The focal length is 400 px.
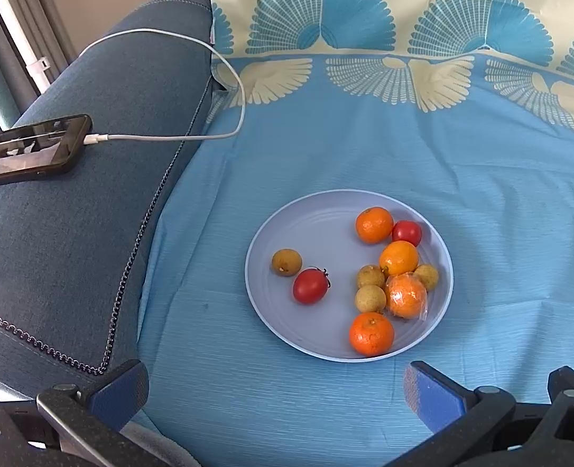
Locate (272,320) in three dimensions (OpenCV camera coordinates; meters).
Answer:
(-0.013, 0.076, 0.337)

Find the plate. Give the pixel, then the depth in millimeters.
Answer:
(289, 227), 404 millimeters

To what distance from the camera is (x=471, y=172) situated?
455mm

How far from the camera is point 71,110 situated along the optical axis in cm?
35.9

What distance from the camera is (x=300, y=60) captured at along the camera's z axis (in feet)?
2.12

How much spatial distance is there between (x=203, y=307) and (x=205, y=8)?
0.53 metres

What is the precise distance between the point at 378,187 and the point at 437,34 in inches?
14.18

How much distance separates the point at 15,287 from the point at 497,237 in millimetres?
457

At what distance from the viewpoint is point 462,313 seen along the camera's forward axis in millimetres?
337

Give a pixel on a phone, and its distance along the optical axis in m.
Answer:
[19, 153], 0.299 m

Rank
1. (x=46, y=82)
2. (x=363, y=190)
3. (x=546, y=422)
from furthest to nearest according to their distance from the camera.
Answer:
(x=46, y=82) > (x=363, y=190) > (x=546, y=422)

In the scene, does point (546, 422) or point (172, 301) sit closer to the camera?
point (546, 422)

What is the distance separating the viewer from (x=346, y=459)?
268 mm

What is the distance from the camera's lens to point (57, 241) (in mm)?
278

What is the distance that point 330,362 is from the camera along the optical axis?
32.0 centimetres

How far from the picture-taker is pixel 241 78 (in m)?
0.64

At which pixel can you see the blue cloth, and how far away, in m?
(527,233), 0.388 m

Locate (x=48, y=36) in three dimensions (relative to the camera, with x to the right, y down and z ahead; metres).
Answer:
(-0.583, -0.508, 0.760)

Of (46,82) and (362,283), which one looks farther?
(46,82)

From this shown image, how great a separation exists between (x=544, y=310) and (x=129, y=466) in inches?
14.95
